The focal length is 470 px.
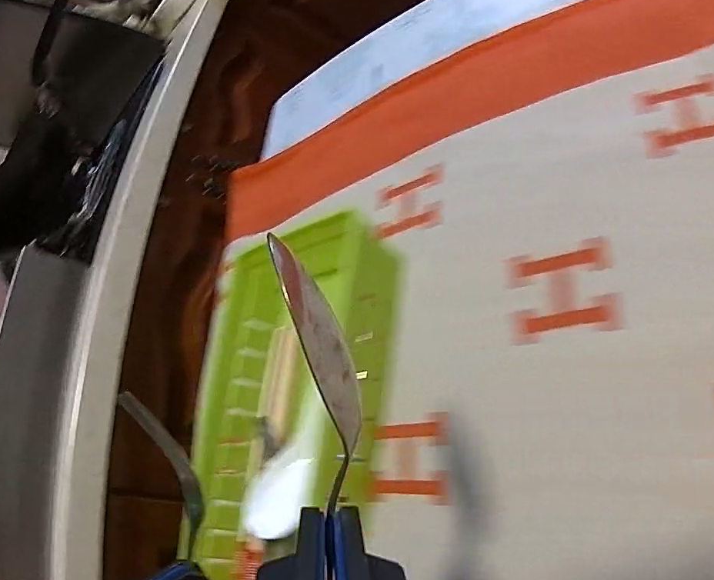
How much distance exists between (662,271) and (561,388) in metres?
0.067

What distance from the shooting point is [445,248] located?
0.254 m

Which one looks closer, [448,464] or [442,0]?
[448,464]

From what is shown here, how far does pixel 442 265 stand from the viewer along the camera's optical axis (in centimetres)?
25.1

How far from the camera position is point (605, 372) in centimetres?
17.0

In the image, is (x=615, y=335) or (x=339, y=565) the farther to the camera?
(x=615, y=335)

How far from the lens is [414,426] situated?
8.85 inches

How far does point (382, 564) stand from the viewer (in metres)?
0.087

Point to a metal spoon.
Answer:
(321,345)

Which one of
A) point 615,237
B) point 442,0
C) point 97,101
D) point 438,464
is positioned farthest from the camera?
point 97,101

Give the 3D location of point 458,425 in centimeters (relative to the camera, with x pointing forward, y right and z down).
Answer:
(20.8, 4.8, 6.1)

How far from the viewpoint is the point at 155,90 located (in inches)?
24.29

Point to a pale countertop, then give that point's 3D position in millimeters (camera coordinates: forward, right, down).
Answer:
(141, 191), at (484, -235, -121)

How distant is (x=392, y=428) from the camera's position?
234 mm

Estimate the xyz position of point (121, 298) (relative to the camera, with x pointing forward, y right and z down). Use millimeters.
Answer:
(430, -233, -1)

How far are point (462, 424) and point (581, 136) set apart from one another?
6.24 inches

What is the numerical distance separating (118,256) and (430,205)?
0.330 meters

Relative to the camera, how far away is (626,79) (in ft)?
0.676

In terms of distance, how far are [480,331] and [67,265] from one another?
44.2 centimetres
